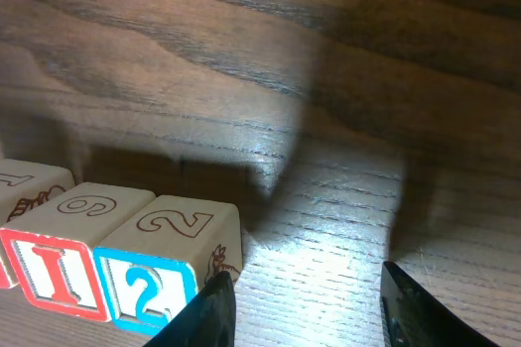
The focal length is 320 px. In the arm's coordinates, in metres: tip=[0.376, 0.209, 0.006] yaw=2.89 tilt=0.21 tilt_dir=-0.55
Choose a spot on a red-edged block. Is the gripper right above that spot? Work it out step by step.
Red-edged block: at (51, 259)
Spot straight below the gripper: (307, 264)
Error right in the picture ≈ -0.067 m
Error up in the picture ≈ 0.014 m
Picture right, in the arm's axes = (cos(yaw), sin(yaw)) = (cos(2.89), sin(2.89)) = (-0.969, 0.249)
Picture up, in the arm's axes = (-sin(yaw), cos(yaw)) = (-0.249, -0.969)
Move = error right · picture right + error up · picture up = -0.067 · (-0.969, 0.249) + 0.014 · (-0.249, -0.969) = (0.061, -0.030) m
Goal = tip + move = (0.376, 0.209) + (0.061, -0.030) = (0.437, 0.179) m
Length of the move = √(0.061² + (-0.030)²) = 0.068 m
Lined up (within 0.02 m)? 0.068 ≥ 0.02, so no
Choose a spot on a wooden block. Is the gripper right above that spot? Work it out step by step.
Wooden block: at (159, 258)
Spot straight below the gripper: (307, 264)
Error right in the picture ≈ -0.032 m
Error up in the picture ≈ 0.019 m
Picture right, in the arm's axes = (cos(yaw), sin(yaw)) = (cos(2.89), sin(2.89)) = (-0.969, 0.249)
Picture up, in the arm's axes = (-sin(yaw), cos(yaw)) = (-0.249, -0.969)
Move = error right · picture right + error up · picture up = -0.032 · (-0.969, 0.249) + 0.019 · (-0.249, -0.969) = (0.026, -0.026) m
Goal = tip + move = (0.376, 0.209) + (0.026, -0.026) = (0.402, 0.183) m
Length of the move = √(0.026² + (-0.026)²) = 0.037 m
Lined up (within 0.02 m)? 0.037 ≥ 0.02, so no
